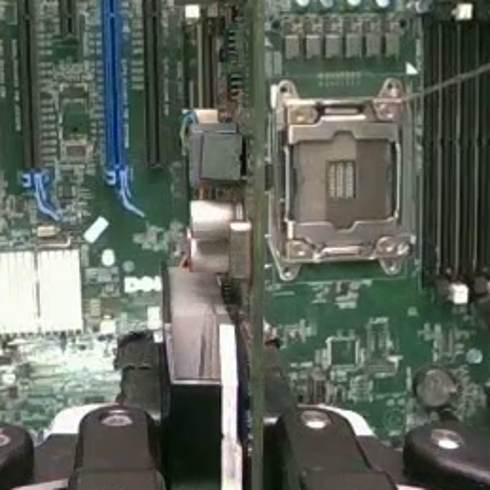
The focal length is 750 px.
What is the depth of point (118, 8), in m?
0.367
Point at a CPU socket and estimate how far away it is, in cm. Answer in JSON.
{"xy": [341, 205], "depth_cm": 38.5}
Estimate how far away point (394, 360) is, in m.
0.398
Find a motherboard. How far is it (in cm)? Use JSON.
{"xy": [59, 99], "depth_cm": 37.1}
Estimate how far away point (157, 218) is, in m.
0.379
